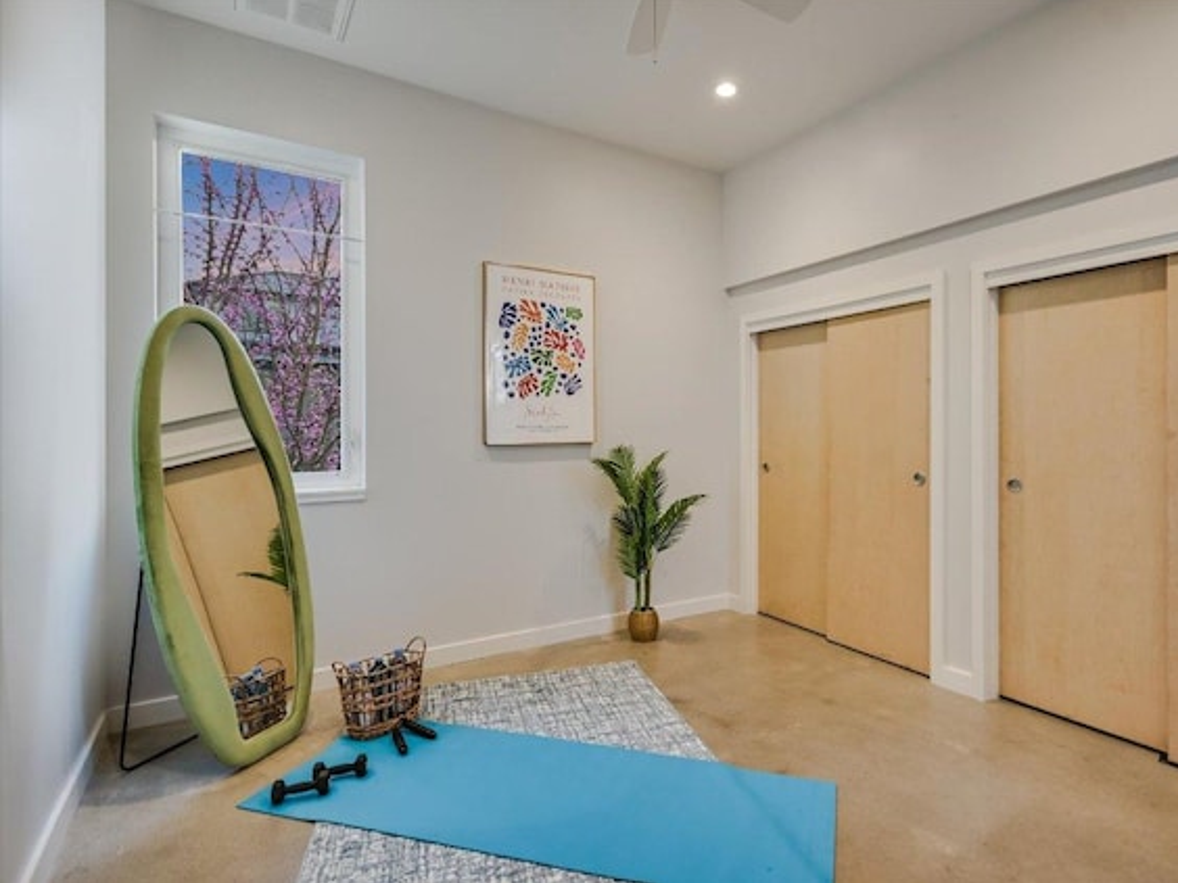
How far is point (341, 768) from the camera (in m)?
2.209
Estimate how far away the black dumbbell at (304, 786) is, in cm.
208.0
